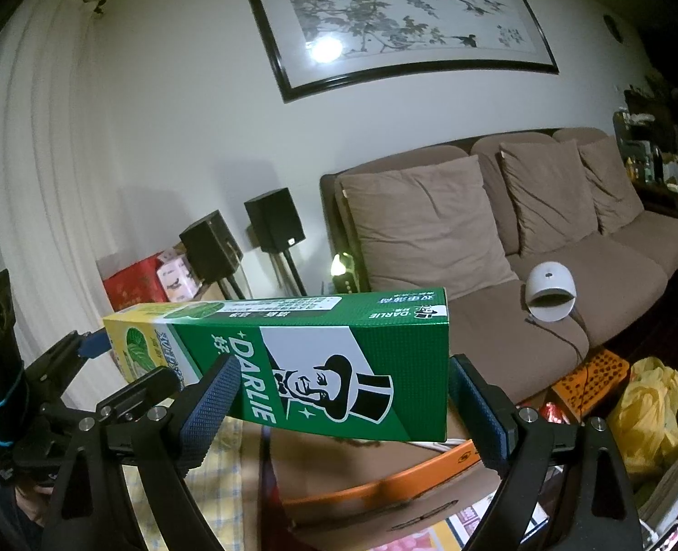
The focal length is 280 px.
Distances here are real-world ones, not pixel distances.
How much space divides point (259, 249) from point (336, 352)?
1195mm

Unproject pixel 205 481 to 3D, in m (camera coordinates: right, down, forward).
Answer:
(-0.202, 0.308, 0.300)

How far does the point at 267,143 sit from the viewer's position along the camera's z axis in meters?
1.07

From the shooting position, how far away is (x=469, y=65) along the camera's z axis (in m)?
0.98

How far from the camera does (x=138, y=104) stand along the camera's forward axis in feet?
2.96

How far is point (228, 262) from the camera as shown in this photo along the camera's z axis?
0.93m

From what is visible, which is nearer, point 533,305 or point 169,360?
point 169,360

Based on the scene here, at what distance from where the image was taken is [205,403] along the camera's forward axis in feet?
0.26

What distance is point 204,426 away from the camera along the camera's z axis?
7.5 centimetres

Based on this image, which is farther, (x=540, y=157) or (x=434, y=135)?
(x=434, y=135)

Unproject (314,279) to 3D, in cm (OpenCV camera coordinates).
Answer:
(-11.5, 1.7, 129.4)

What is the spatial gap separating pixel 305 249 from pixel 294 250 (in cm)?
4.7

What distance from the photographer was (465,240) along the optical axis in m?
0.89

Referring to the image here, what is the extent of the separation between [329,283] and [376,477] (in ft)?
2.99

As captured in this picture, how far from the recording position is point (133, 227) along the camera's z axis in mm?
1094

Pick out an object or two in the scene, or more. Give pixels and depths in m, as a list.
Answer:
- long brown sofa [508, 230]: 0.969 m
- white dome-shaped gadget [550, 296]: 0.646 m
- yellow checked cloth [225, 472]: 0.315 m

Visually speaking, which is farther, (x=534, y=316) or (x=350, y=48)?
(x=350, y=48)

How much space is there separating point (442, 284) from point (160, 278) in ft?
3.18
